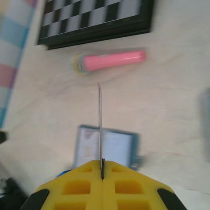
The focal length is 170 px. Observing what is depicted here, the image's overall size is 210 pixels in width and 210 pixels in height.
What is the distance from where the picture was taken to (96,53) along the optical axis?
42.9 cm

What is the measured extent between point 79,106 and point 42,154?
19.3 centimetres

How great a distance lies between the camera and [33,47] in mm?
614

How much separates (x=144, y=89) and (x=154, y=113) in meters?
0.05

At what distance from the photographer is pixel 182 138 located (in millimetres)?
289

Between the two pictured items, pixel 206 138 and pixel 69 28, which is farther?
pixel 69 28

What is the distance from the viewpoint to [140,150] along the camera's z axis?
32.8cm

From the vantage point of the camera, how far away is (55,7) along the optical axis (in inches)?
19.57

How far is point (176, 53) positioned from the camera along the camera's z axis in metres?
0.32

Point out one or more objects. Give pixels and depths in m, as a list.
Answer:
- thin card [116, 146]: 0.347 m

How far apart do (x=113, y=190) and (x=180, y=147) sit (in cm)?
26.1

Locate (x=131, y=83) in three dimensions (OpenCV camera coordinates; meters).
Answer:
(0.056, -0.045, 0.360)

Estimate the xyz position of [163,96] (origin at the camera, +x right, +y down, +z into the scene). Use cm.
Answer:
(10.8, -1.6, 31.7)

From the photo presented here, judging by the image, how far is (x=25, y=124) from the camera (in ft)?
1.86

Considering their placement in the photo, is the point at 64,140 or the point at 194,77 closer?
the point at 194,77

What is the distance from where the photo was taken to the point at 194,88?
0.950ft

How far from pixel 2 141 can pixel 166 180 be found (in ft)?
0.96
